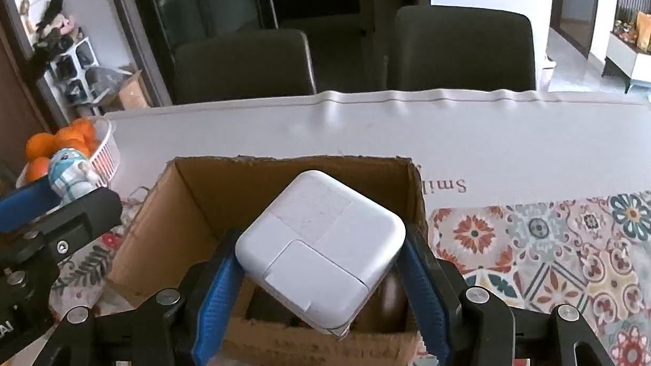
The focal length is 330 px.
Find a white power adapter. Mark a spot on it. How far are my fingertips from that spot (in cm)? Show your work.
Where the fingertips would meet: pixel (323, 238), depth ≈ 12.9 cm
White power adapter: pixel (323, 246), depth ≈ 9.5 cm
Ahead = object depth − fingertip depth = 9.5 − 12.9 = -3.4 cm
Right of the fingertips ≈ 0.0 cm
Down from the fingertips ≈ -0.7 cm
Total distance = √(ahead² + right² + down²) = √((-3.4)² + 0.0² + (-0.7)²) = 3.5 cm
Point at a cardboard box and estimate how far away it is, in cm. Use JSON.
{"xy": [202, 195], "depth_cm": 32.5}
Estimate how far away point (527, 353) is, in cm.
6.1
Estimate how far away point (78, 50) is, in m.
1.461
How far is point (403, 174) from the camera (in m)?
0.260
